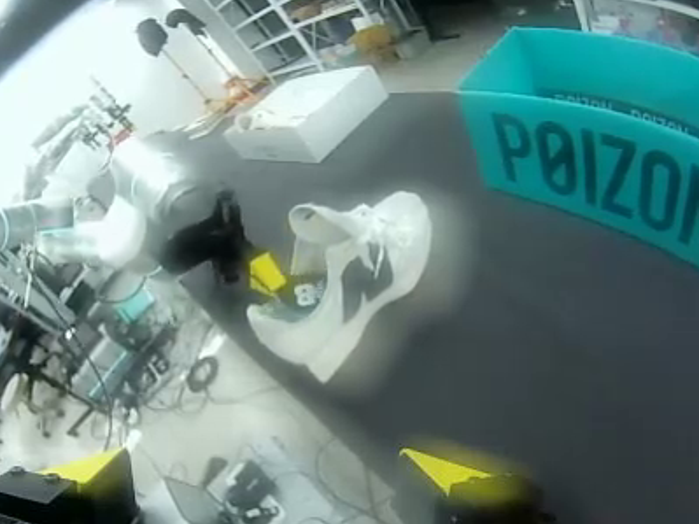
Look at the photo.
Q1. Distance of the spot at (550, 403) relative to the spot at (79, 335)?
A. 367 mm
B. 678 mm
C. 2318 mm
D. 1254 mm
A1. C. 2318 mm

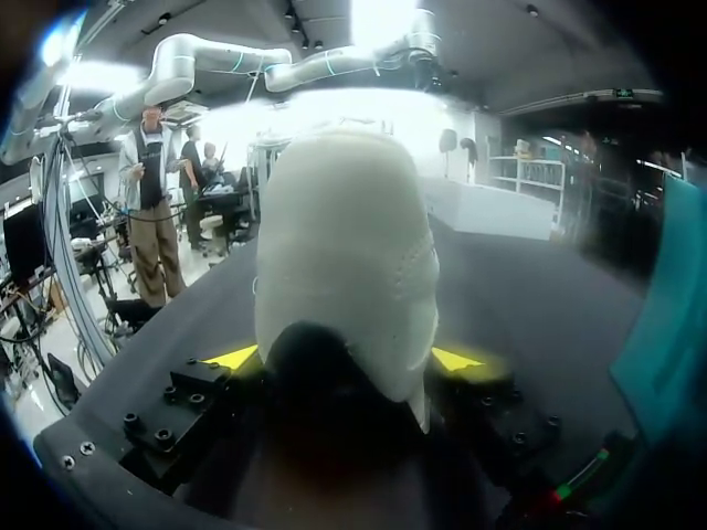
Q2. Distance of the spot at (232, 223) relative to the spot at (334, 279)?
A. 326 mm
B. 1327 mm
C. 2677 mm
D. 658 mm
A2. C. 2677 mm

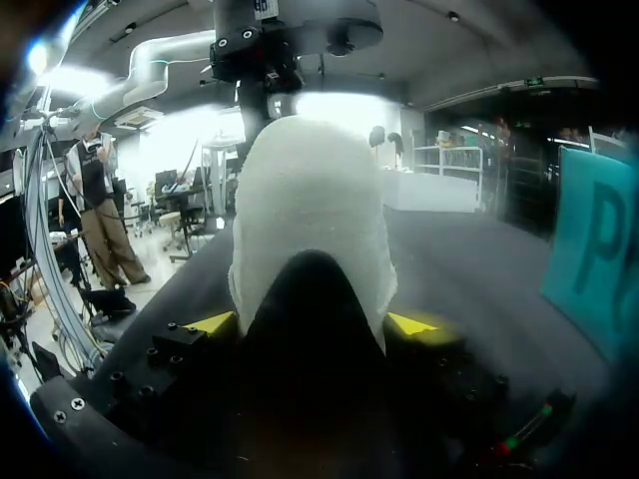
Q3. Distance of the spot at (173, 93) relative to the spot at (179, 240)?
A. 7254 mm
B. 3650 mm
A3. B. 3650 mm

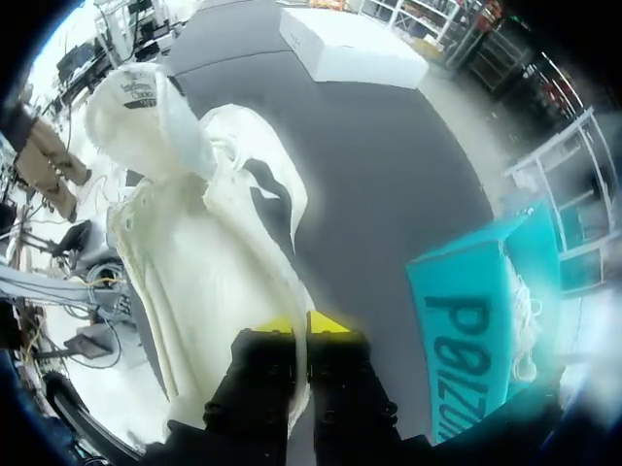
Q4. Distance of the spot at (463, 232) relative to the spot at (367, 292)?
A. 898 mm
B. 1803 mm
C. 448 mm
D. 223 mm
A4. D. 223 mm

